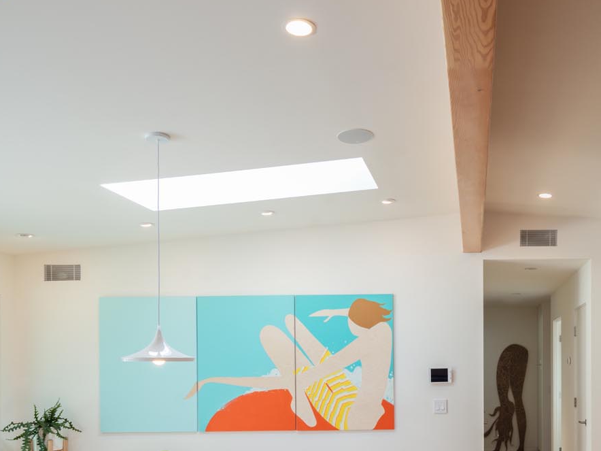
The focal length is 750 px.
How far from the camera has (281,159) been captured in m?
4.75

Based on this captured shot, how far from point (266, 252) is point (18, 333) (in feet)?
7.76

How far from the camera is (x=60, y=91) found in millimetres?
3498

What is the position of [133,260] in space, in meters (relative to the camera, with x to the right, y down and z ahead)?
(-1.48, 0.33, 7.16)

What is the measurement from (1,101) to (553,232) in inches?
182

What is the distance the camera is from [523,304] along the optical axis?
36.2ft

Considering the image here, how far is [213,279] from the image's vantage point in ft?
22.8

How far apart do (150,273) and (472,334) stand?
296cm

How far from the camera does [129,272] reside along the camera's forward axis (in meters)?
7.15

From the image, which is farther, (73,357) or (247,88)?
(73,357)

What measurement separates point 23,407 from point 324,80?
4973 mm

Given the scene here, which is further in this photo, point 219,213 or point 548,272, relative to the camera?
point 548,272

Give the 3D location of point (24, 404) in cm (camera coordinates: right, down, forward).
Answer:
(-244, 162, 712)

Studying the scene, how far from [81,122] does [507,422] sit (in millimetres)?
8892

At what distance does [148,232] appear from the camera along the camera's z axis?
6.67 meters

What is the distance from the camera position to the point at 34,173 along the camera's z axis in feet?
15.5

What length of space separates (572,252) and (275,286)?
2686 mm

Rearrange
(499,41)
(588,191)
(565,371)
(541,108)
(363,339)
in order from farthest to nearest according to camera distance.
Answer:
(565,371)
(363,339)
(588,191)
(541,108)
(499,41)

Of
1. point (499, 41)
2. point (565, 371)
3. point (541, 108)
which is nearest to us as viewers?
point (499, 41)

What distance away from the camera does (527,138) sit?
170 inches

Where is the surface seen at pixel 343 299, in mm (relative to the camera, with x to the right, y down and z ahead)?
(396, 663, 6688)

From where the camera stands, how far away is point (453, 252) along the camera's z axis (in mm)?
6635

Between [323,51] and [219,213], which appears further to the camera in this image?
[219,213]
